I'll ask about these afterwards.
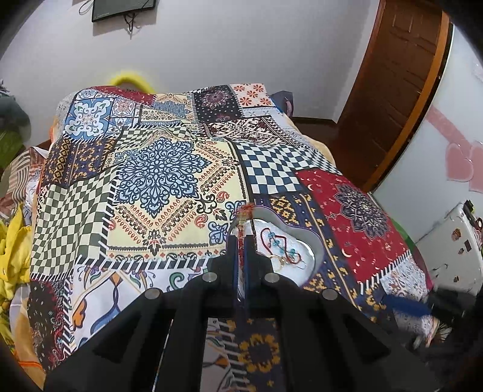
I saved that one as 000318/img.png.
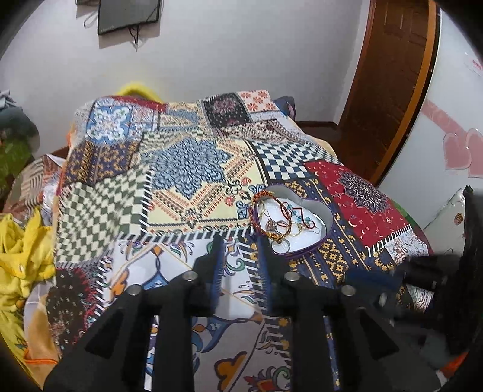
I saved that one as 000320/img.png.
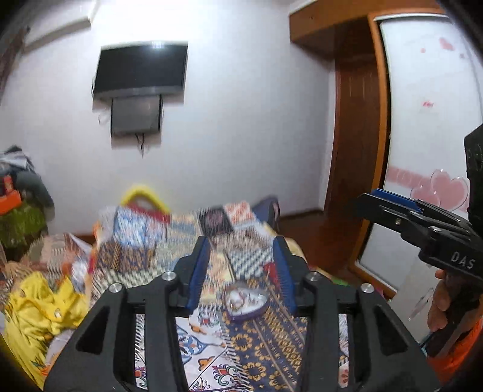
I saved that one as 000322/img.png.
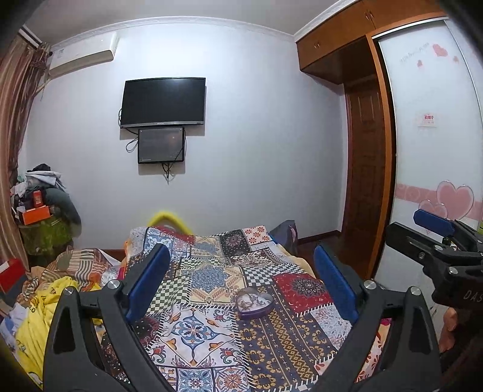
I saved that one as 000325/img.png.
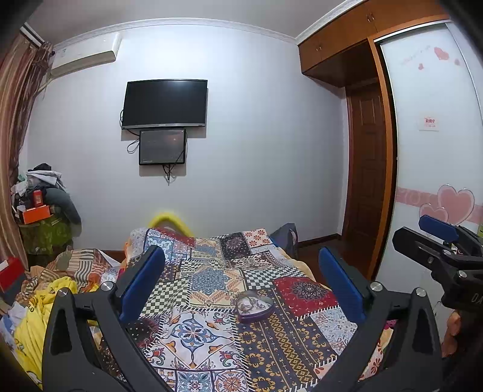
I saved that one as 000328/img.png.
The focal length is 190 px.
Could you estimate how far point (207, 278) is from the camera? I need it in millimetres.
About 548 mm.
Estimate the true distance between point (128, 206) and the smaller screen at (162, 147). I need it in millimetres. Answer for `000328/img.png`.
About 601 mm.
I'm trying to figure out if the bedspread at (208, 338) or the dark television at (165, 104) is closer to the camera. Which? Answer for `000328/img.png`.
The bedspread.
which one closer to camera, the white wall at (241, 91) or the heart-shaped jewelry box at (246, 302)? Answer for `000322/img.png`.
The heart-shaped jewelry box.
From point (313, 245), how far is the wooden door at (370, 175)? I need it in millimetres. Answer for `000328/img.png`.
About 1086 mm.
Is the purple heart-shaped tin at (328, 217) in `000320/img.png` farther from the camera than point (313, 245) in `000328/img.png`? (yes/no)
No.
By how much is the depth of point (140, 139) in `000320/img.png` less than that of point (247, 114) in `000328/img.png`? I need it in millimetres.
1217 mm.
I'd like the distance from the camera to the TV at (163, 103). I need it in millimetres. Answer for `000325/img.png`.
About 1303 mm.
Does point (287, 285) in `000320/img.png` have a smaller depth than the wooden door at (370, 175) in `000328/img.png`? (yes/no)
Yes.
